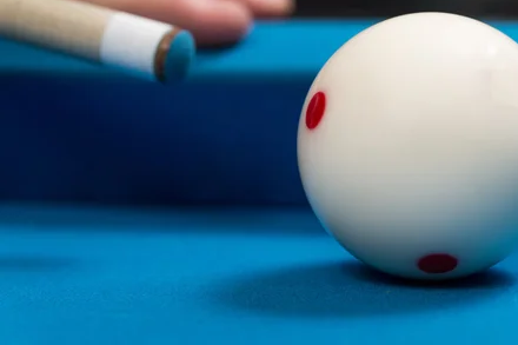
Euclidean the white billiard ball @ (430, 145)–the red dot on ball @ (437, 263) = 28mm
width of the white cue ferrule @ (132, 42) in scene = 13mm
the blue cue tip @ (174, 57) actual length = 12mm
